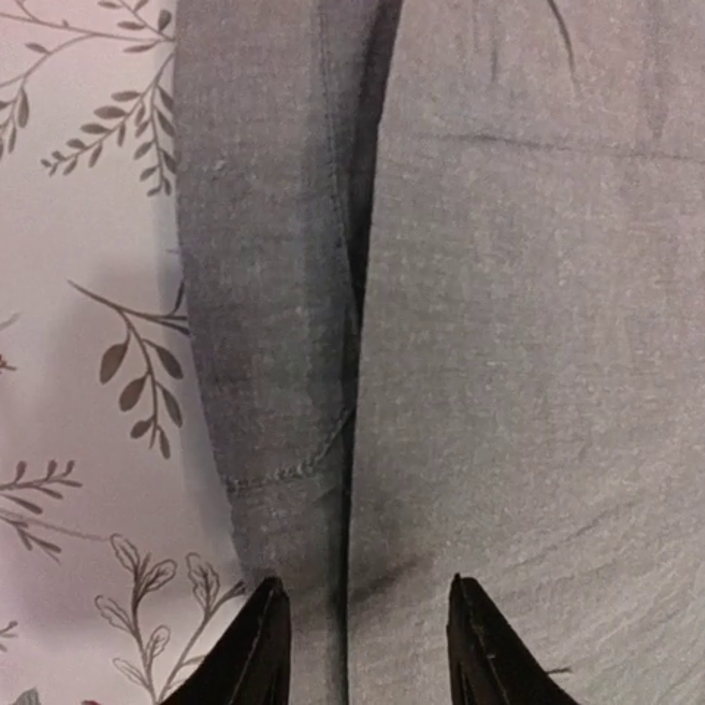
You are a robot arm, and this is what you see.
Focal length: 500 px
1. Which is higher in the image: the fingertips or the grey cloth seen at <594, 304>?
In the image, the grey cloth seen at <594, 304> appears higher than the fingertips.
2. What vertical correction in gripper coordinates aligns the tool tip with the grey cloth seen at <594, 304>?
It's 4.4 centimeters up.
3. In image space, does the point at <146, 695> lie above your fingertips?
No.
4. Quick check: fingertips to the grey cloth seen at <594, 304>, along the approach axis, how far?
Looks like 5.4 centimeters.
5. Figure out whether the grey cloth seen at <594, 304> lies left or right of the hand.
Should be right.
